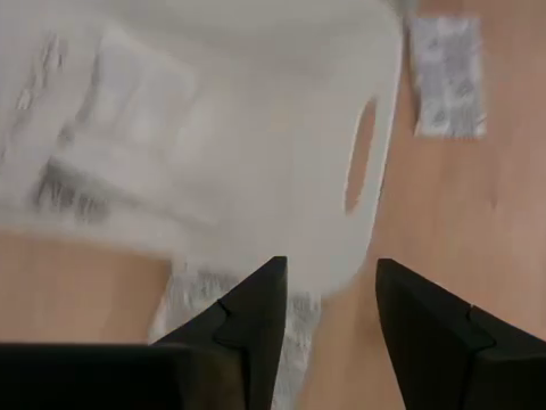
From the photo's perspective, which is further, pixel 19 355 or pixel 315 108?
pixel 315 108

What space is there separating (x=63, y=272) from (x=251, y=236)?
0.102 meters

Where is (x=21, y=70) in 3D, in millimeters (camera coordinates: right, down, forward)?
(-131, -70, 199)

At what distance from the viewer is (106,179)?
19.9cm

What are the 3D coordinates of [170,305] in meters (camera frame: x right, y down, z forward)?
(-0.057, 0.056, 0.207)

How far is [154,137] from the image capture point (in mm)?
210

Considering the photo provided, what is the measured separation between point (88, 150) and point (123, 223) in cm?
4.2

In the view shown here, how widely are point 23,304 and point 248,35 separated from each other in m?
0.189

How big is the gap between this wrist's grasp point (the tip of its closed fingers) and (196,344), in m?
0.058

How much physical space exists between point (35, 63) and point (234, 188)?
123mm

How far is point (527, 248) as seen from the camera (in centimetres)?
25.3

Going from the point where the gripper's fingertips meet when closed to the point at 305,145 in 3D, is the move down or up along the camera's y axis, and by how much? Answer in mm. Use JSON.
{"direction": "up", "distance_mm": 57}

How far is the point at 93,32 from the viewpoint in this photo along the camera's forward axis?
0.211m

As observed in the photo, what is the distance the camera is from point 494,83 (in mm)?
264

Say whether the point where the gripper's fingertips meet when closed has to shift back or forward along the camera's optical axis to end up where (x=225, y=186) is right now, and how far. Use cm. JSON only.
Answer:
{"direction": "forward", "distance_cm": 10.9}

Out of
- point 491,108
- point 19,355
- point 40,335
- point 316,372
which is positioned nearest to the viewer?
point 19,355

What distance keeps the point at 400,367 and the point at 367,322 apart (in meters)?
0.150

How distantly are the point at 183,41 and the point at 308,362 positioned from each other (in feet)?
0.668

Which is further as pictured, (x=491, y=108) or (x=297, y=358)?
(x=491, y=108)

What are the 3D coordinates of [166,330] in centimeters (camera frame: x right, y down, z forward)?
(-5.8, 6.9, 20.4)

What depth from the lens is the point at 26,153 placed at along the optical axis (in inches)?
7.64

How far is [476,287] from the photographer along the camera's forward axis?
0.795 feet

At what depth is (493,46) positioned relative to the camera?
267 mm

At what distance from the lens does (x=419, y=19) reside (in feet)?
0.847

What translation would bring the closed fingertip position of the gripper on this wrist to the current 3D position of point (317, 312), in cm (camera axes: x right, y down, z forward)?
(1.0, 4.5, 11.3)

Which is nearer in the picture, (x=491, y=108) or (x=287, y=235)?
(x=287, y=235)

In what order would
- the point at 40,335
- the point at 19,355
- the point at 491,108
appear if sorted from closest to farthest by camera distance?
the point at 19,355, the point at 40,335, the point at 491,108
